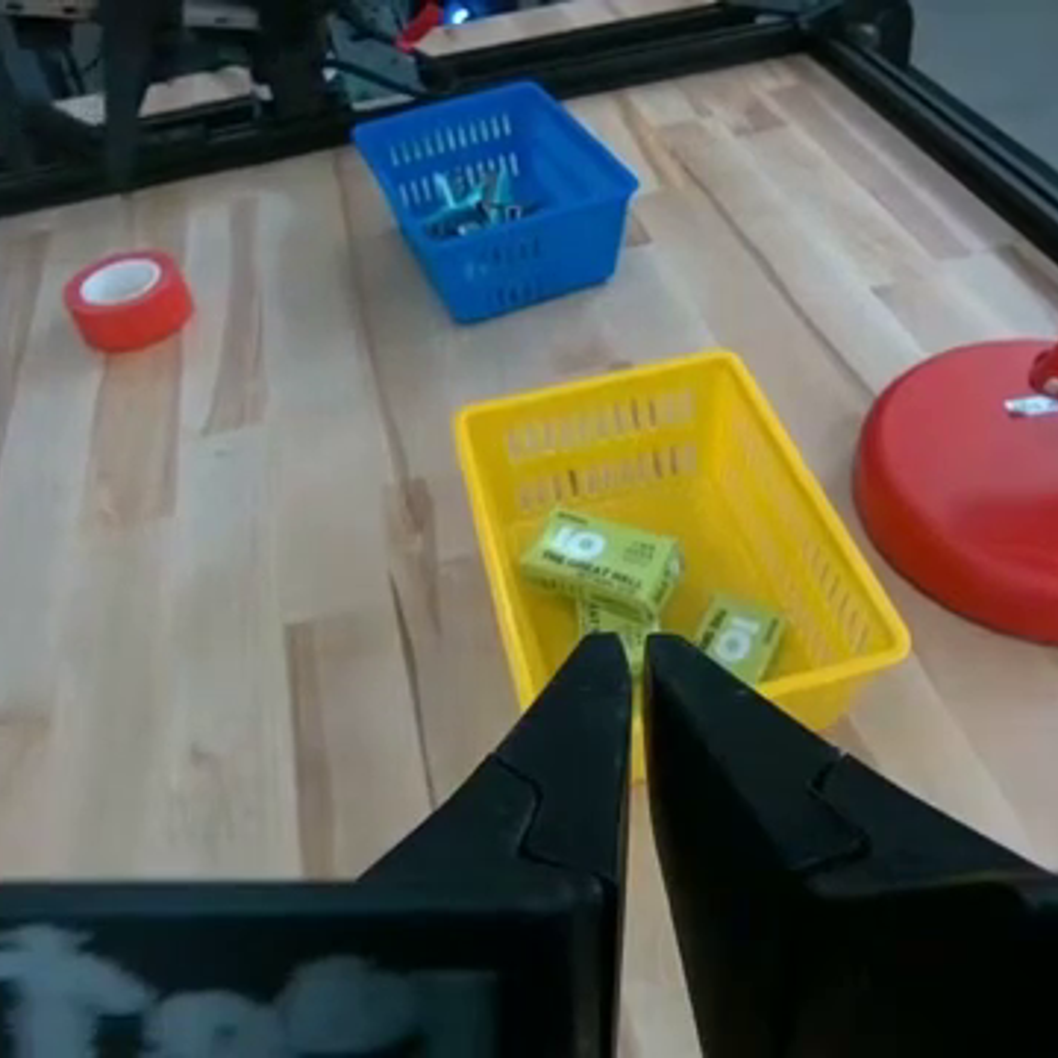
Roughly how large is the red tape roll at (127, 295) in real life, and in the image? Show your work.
Actual size ≈ 5.8 cm
Edge pixels: (77, 327), (180, 275)
Apparent size = √((180 − 77)² + (327 − 275)²) = 115 px
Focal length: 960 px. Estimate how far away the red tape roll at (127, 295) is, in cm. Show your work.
Depth = focal length × actual size ÷ apparent size = 960 × 5.8 ÷ 115 = 48.4 cm
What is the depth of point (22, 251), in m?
0.58
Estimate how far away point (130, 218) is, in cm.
59.6
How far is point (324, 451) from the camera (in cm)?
43.0
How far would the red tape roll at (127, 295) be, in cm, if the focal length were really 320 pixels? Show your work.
Depth = focal length × actual size ÷ apparent size = 320 × 5.8 ÷ 115 = 16.1 cm
